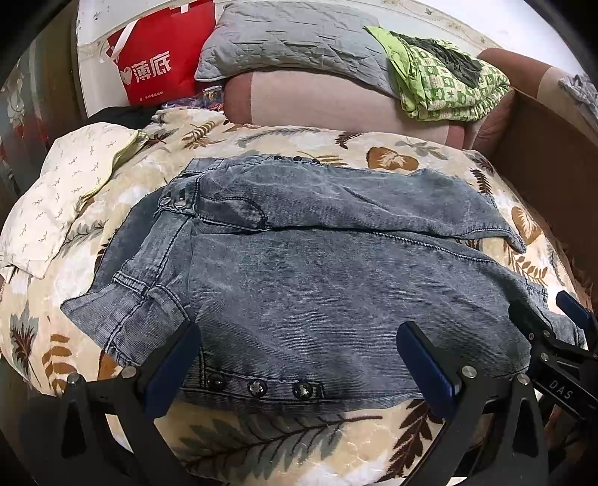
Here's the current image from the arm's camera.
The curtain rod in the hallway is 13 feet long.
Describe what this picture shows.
A gray denim garment is spread out on a leaf-patterned cover in front of a sofa, with a red bag, a gray quilted item and other cloths around it, and dark gripper jaws in the foreground.

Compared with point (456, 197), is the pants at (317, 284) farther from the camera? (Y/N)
N

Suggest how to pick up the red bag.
Lift it gently by its white handle, keeping it upright in case something is inside.

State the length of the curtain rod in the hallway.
13 feet

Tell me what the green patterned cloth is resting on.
The back of the sofa

